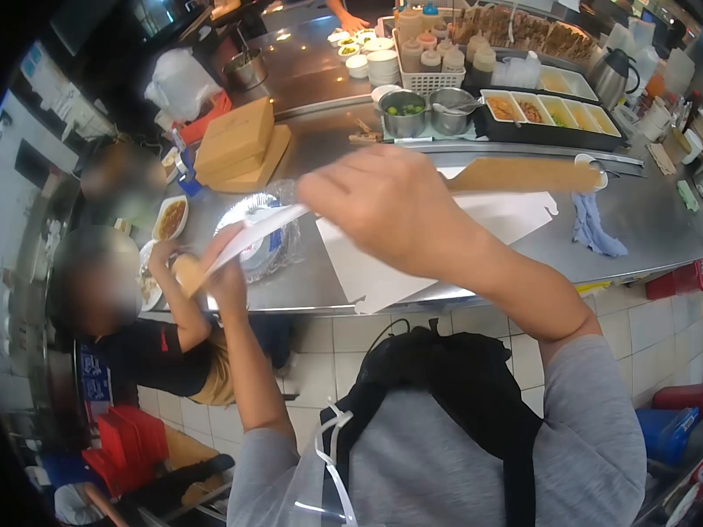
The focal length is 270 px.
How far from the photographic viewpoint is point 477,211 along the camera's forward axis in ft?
1.69

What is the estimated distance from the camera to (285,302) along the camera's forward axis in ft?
1.82

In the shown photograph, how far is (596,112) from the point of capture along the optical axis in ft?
1.47

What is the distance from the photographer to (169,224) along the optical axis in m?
0.72

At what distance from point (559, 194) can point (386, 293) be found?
1.578 ft

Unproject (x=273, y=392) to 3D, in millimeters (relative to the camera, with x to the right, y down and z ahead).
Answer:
(-126, 199, 373)

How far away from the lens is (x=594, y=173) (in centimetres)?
43.2

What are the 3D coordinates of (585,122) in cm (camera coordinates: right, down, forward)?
(64.7, -41.2, 46.4)

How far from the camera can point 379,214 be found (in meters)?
0.14

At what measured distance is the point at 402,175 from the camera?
0.14 m

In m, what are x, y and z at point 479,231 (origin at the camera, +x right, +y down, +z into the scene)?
(0.086, -0.022, 0.167)

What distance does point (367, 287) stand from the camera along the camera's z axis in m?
0.53

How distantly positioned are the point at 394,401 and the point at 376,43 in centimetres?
95.7

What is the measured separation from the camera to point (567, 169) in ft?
1.51
